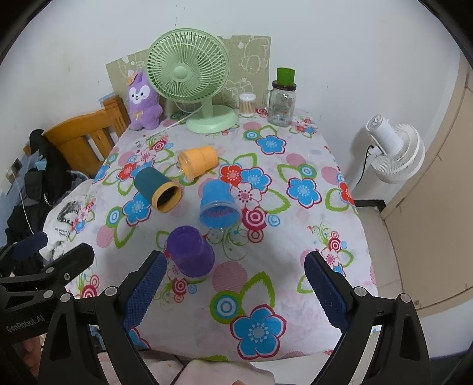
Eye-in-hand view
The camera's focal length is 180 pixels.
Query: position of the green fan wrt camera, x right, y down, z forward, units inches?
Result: (-4.3, -12.4, 12.1)
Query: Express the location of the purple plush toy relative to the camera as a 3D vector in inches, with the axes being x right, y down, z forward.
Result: (-12.1, -12.6, 20.0)
